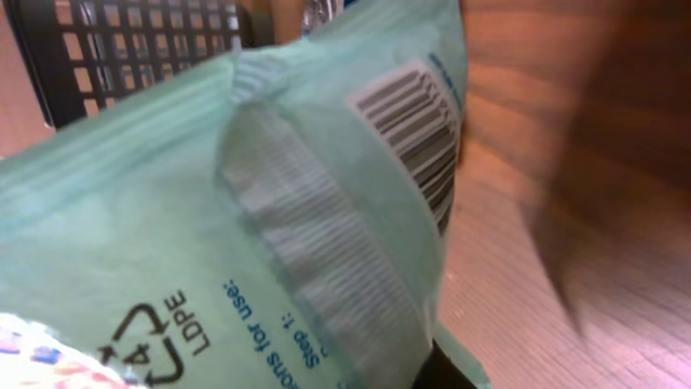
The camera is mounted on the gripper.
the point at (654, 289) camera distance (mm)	84
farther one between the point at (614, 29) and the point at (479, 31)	point at (479, 31)
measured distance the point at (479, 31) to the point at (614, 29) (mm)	47
